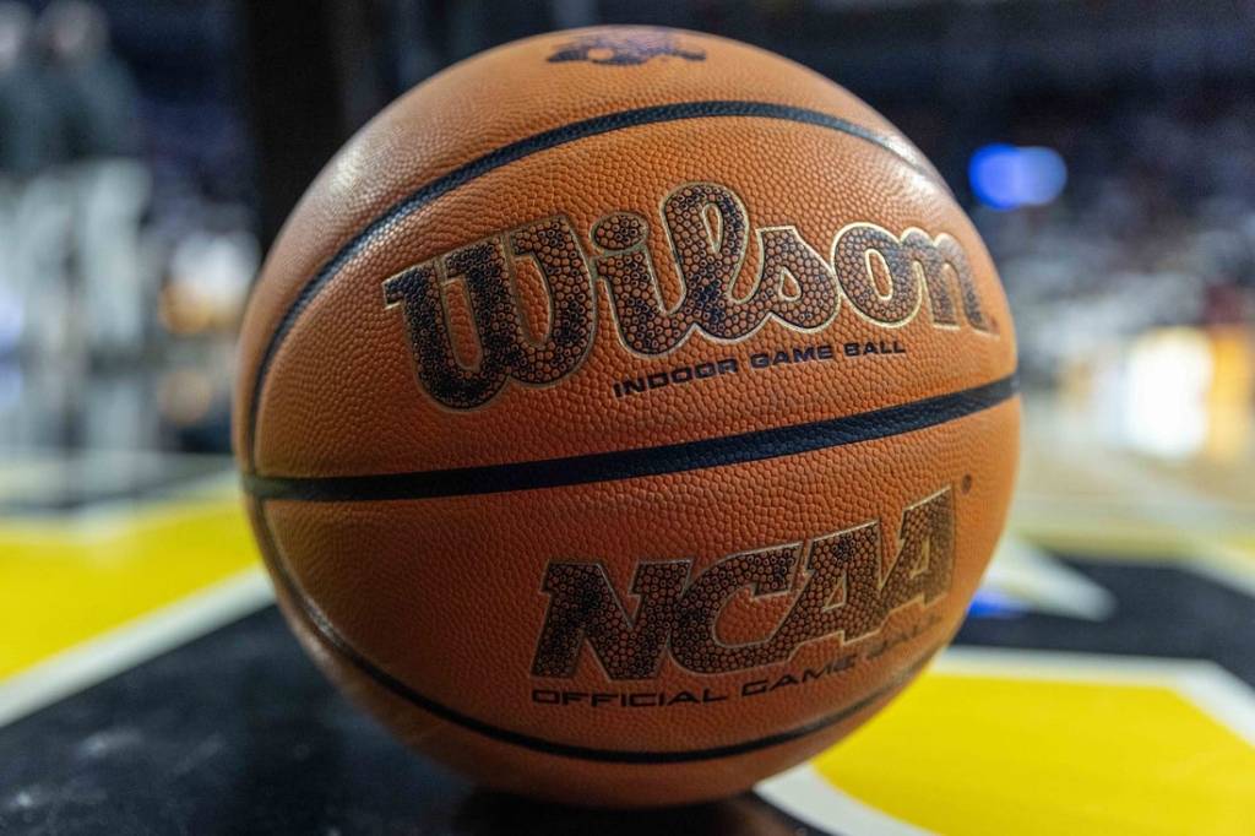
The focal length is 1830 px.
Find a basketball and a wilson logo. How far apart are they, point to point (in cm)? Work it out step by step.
Basketball: pixel (629, 417), depth ≈ 54.4 cm
Wilson logo: pixel (640, 299), depth ≈ 54.4 cm
Gap in the image plane ≈ 3.5 cm
Depth gap = 54.4 - 54.4 = 0.0 cm
Distance = sqrt(gap in the image plane^2 + depth gap^2) = sqrt(3.5^2 + 0.0^2) = 3.5 cm
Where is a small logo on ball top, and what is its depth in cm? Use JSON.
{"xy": [624, 49], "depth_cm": 60.7}
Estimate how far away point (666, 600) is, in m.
0.55
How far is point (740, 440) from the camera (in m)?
0.55
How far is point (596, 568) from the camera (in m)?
0.55
